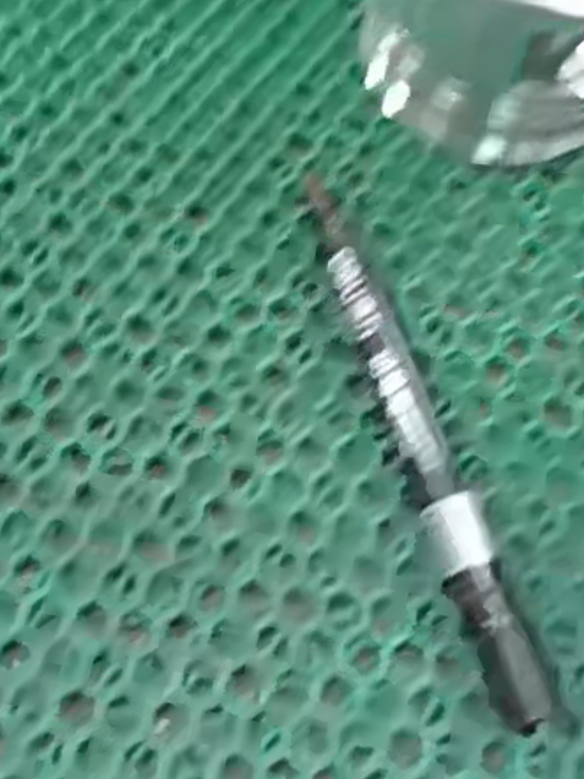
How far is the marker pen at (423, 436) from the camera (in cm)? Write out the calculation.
Edges: (304, 180), (539, 730)
Real size across the line of sight: about 16.8 cm
Size in the image = sqrt((539 - 304)^2 + (730 - 180)^2) = 598 px
Focal length: about 1070 px
Distance = focal length * real size / size in the image = 1070 * 16.8 / 598 = 30.1 cm
